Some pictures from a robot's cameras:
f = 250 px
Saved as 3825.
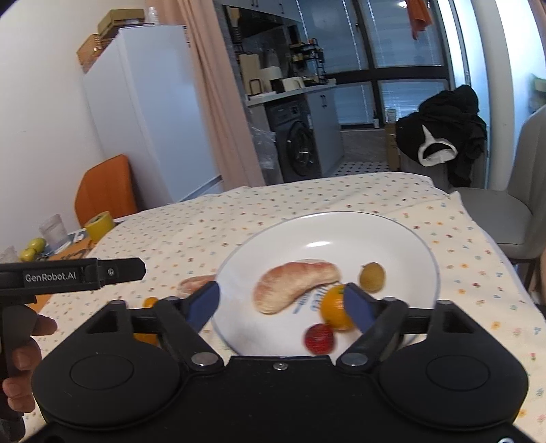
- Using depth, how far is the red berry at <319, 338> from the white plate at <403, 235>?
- 135 mm
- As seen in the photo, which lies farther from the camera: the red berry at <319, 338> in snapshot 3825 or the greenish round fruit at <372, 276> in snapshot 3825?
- the greenish round fruit
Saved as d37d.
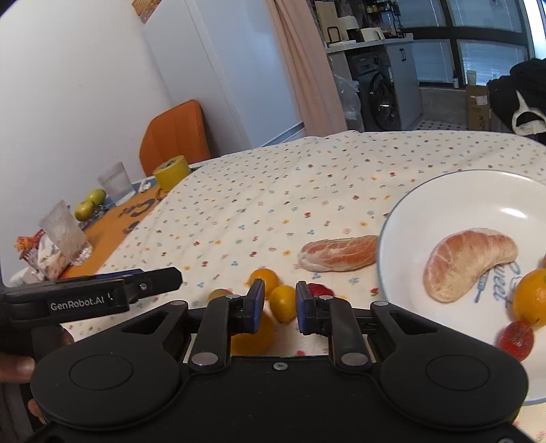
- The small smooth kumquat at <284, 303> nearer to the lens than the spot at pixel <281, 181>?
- yes
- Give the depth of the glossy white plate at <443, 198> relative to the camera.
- 189 mm
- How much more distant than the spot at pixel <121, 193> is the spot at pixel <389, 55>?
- 930 mm
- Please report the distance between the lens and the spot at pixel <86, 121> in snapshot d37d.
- 896 mm
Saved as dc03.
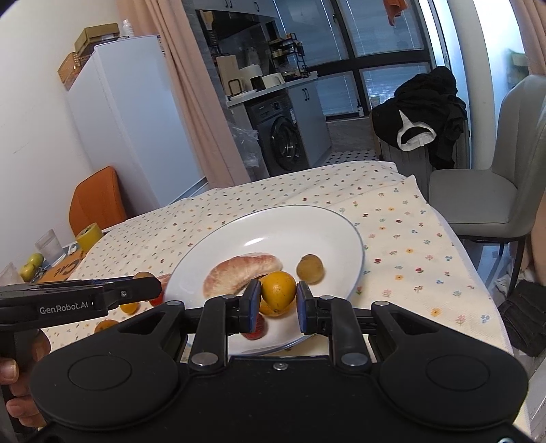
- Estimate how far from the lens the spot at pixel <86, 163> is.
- 1133 mm
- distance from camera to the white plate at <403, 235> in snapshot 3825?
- 238 mm
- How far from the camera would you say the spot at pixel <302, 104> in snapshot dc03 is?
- 2153 mm
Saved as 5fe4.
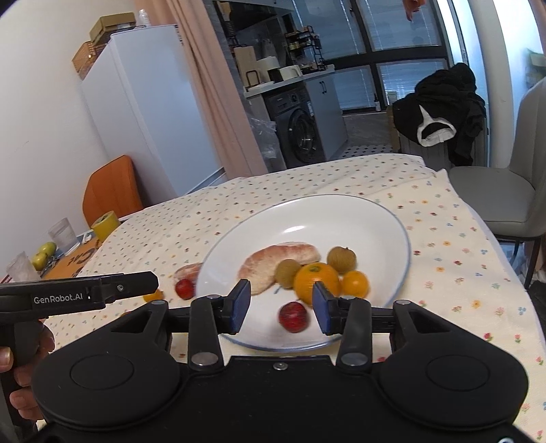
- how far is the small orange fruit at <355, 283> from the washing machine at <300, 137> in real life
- 1801 mm
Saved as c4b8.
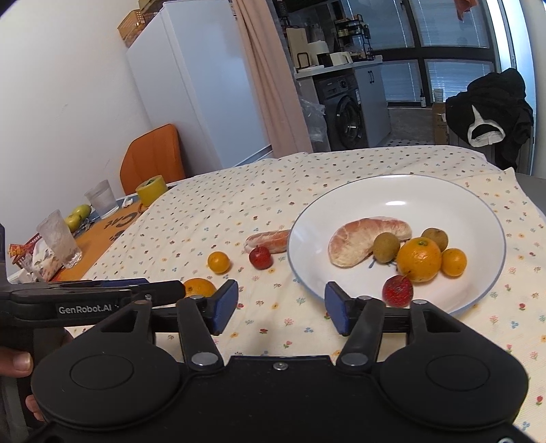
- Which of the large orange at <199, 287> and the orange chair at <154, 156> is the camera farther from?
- the orange chair
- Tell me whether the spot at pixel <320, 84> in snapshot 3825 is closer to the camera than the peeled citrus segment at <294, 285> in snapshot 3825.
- no
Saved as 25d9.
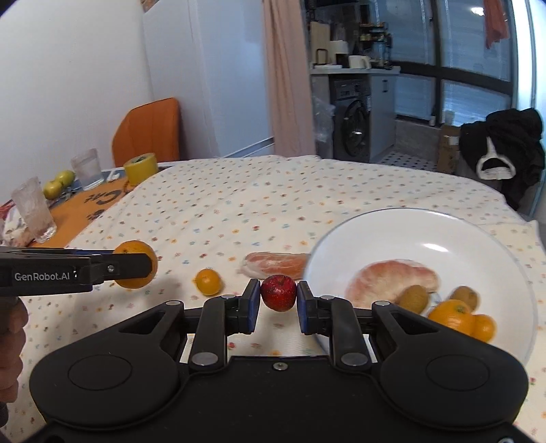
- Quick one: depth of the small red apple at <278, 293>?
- 129 mm
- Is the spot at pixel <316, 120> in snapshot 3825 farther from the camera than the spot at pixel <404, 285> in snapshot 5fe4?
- yes
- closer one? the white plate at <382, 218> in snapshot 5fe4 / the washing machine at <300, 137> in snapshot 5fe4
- the white plate
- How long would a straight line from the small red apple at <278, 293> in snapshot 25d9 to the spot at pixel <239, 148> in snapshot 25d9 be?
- 1043 mm
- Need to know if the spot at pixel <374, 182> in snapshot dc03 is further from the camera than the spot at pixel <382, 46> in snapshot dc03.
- no
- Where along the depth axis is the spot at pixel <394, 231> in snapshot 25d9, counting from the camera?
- 241 mm
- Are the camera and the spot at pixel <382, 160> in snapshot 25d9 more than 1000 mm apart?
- yes
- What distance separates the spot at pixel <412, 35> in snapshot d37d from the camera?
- 1729 mm
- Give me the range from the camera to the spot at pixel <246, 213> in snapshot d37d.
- 317 mm
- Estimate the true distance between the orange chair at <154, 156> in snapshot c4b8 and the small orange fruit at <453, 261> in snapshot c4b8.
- 1304 mm
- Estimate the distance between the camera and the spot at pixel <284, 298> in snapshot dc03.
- 134 mm
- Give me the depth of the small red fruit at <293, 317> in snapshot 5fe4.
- 193 mm
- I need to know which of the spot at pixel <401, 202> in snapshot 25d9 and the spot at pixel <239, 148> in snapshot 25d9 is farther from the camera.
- the spot at pixel <239, 148> in snapshot 25d9
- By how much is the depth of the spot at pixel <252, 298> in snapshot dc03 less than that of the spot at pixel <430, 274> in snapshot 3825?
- 76 mm
